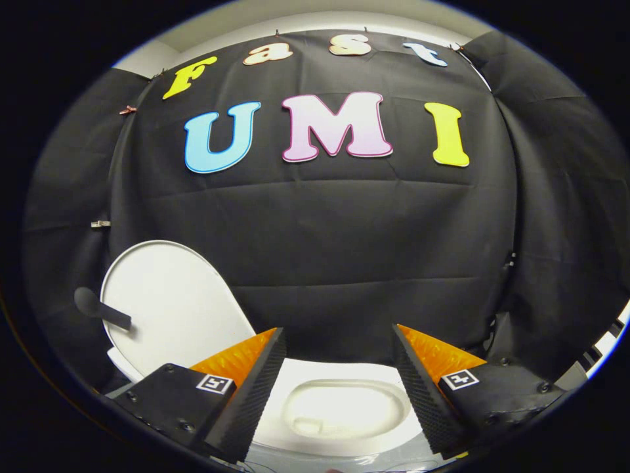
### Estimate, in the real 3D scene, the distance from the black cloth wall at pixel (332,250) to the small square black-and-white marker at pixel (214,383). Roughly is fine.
The distance of the black cloth wall at pixel (332,250) from the small square black-and-white marker at pixel (214,383) is about 66 cm.

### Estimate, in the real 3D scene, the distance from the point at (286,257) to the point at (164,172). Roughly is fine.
The distance of the point at (286,257) from the point at (164,172) is about 67 cm.

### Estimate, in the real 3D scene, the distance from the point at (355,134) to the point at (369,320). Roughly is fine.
The distance of the point at (355,134) from the point at (369,320) is about 77 cm.

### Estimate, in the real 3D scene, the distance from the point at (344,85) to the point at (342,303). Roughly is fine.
The distance of the point at (344,85) from the point at (342,303) is about 95 cm.

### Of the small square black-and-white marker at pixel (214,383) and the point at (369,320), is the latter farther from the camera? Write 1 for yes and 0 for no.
1

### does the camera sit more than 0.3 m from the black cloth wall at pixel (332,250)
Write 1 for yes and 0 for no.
1

